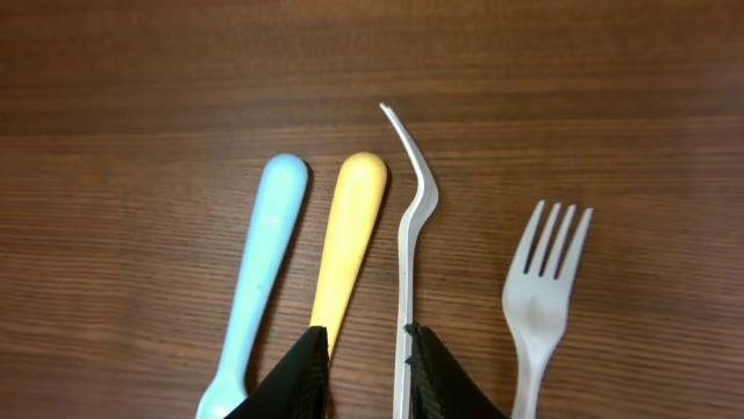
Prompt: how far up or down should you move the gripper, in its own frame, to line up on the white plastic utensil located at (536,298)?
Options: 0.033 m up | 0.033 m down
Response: 0.033 m down

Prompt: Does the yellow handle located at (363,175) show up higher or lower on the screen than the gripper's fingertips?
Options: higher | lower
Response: higher

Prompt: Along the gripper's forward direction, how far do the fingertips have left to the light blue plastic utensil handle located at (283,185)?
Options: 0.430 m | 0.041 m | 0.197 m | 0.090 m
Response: 0.090 m

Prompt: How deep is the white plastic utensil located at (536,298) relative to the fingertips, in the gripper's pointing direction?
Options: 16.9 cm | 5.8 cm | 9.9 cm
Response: 5.8 cm

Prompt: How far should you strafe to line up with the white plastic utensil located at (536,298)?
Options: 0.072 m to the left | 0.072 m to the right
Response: 0.072 m to the right

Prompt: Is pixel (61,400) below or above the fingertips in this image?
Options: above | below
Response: below

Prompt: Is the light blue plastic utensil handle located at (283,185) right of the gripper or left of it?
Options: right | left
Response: left

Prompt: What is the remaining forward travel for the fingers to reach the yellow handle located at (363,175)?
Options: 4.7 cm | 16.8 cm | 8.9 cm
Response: 8.9 cm

